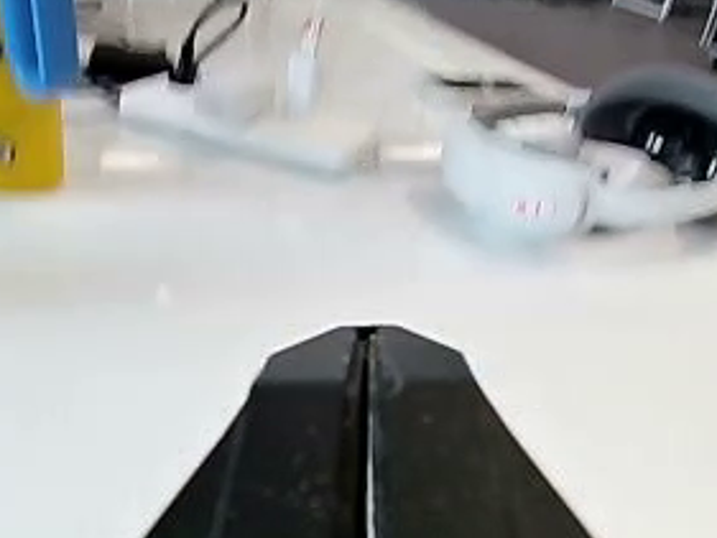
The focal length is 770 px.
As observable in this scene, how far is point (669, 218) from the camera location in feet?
1.803

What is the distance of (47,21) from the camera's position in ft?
1.497

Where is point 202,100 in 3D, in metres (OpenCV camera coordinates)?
(-0.127, -0.137, 0.637)

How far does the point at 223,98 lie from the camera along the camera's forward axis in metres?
0.636

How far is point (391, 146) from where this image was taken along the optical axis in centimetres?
71.0

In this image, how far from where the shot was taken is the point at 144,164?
611 millimetres

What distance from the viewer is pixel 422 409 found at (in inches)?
2.93

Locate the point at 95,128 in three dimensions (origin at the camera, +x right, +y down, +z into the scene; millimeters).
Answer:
(-225, -120, 666)

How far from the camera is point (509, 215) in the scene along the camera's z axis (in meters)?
0.548

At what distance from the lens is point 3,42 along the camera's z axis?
48.5 cm

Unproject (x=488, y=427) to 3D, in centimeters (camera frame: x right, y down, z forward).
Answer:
(1.2, 1.5, 7.2)

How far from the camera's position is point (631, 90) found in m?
0.685
